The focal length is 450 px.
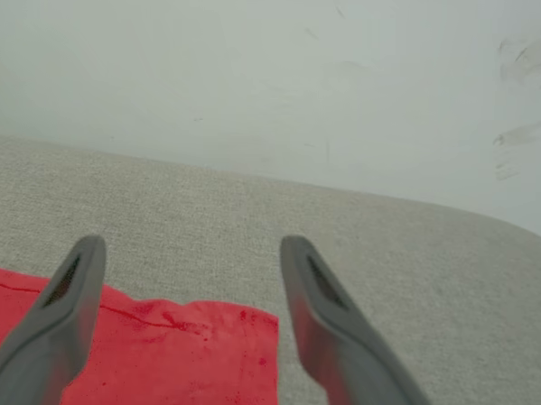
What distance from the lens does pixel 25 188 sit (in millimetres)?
282

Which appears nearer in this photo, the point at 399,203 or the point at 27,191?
the point at 27,191

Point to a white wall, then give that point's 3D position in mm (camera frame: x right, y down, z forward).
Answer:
[244,38], at (-31, -180, 492)

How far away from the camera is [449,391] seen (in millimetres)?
223

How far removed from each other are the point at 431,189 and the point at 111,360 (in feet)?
1.622

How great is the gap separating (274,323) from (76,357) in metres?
0.149

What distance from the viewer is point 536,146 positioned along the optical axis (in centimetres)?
56.7

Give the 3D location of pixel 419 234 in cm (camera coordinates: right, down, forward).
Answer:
(10.9, 2.5, 35.6)

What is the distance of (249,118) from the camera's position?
53.7 centimetres

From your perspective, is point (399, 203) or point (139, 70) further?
point (139, 70)

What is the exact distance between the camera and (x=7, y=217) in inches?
9.78

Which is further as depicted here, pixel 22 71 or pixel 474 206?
pixel 474 206

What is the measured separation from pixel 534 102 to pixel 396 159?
0.494 ft

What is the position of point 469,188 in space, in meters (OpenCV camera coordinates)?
(0.238, -0.016, 0.593)

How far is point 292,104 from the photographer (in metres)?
0.530

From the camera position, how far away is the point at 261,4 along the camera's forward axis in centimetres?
47.7

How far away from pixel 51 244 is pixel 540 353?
282 mm

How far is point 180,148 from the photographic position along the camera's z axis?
55.1cm
